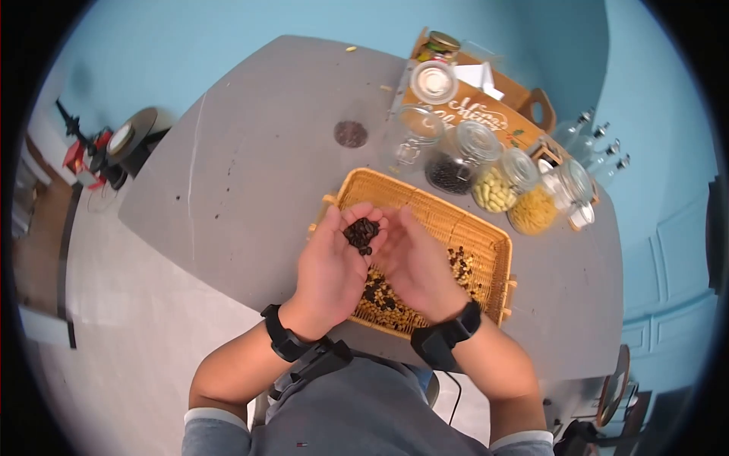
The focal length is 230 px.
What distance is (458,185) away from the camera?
0.452 meters

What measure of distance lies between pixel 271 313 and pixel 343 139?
0.375m

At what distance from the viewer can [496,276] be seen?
42.2 centimetres

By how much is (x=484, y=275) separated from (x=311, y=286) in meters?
0.355

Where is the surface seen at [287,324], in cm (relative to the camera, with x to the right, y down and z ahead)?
(-8.3, 9.1, 21.7)

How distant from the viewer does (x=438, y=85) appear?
14.83 inches

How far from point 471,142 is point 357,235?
0.269 m

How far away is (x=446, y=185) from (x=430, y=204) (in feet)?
0.205

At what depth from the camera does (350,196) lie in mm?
428

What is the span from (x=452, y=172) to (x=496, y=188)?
104mm

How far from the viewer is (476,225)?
16.70 inches

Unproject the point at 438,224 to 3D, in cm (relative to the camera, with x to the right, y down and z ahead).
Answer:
(13.5, -2.1, 44.1)

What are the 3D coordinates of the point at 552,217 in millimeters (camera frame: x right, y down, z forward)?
(437, -42, 427)

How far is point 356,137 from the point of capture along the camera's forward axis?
468mm

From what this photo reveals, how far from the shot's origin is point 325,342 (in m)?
0.236

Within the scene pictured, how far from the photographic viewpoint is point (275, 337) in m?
0.211

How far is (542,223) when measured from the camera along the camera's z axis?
40.5 cm

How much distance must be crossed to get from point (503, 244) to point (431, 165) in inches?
8.86
